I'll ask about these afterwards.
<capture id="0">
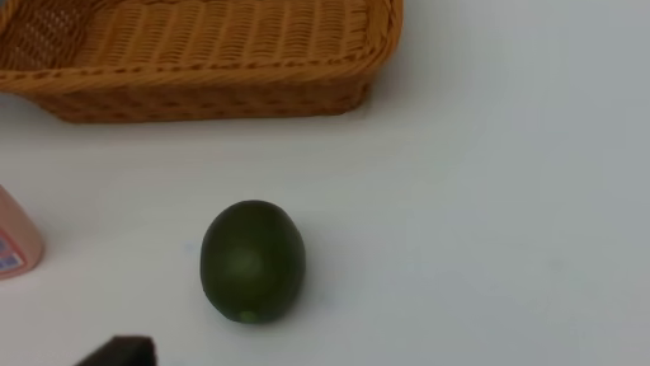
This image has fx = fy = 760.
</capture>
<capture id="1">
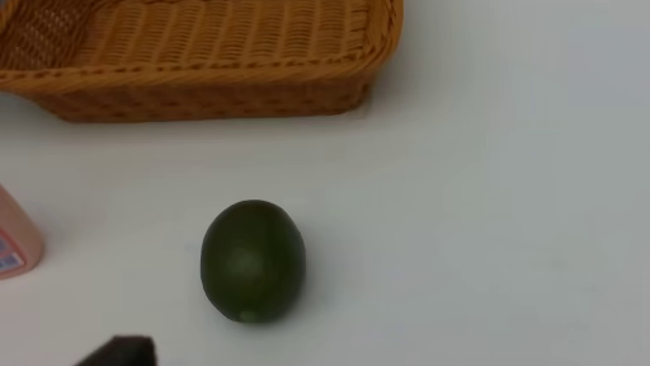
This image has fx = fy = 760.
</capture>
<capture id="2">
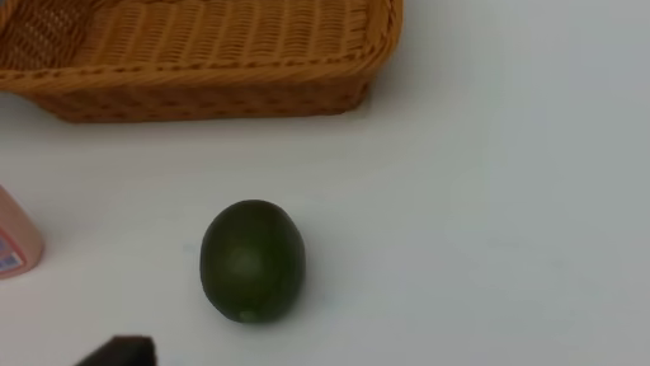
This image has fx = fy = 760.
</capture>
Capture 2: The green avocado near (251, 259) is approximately 5.7 cm in width.
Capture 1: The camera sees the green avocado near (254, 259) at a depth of 40.9 cm.
